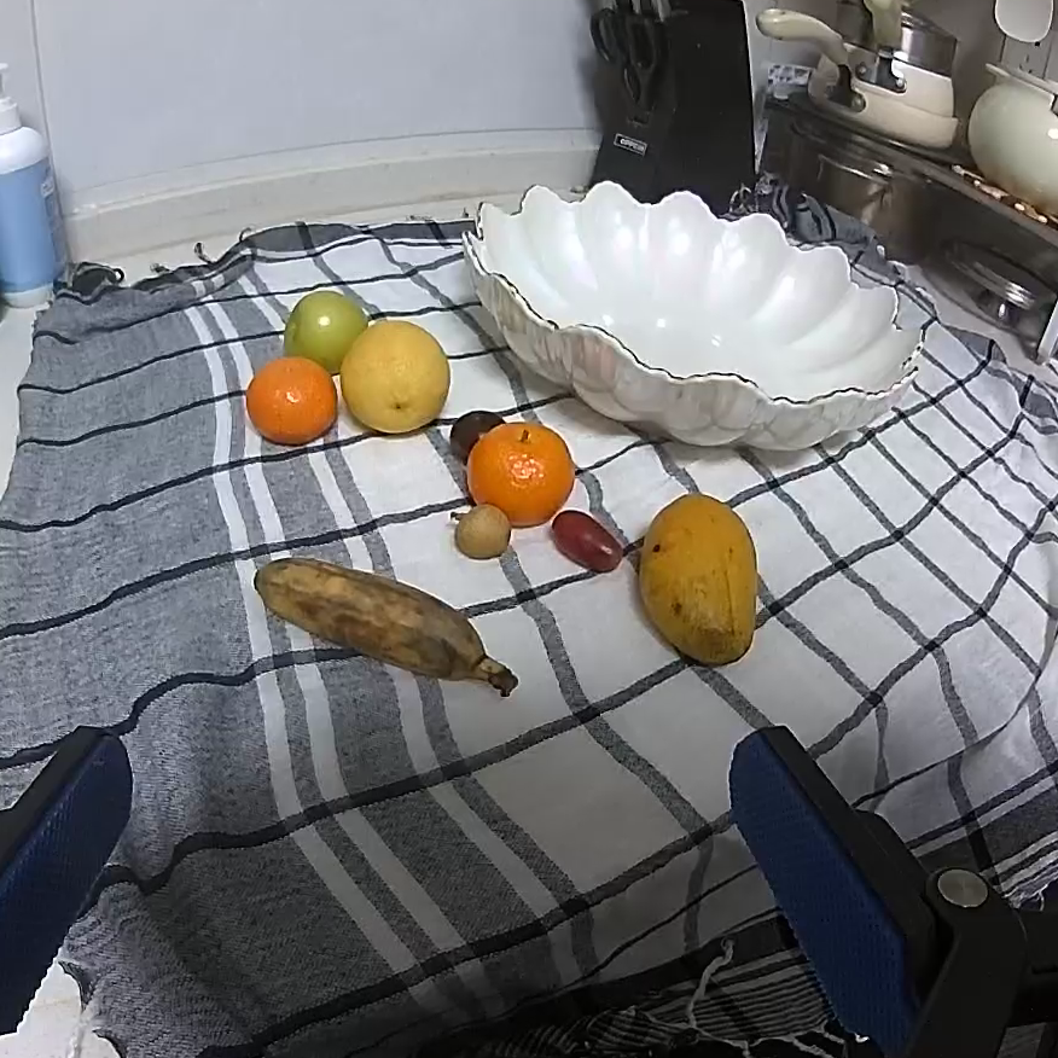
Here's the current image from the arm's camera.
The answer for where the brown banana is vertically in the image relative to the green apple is down.
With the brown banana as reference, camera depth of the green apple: farther.
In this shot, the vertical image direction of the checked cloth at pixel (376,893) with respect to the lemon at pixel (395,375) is down.
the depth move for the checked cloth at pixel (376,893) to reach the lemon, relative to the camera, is farther
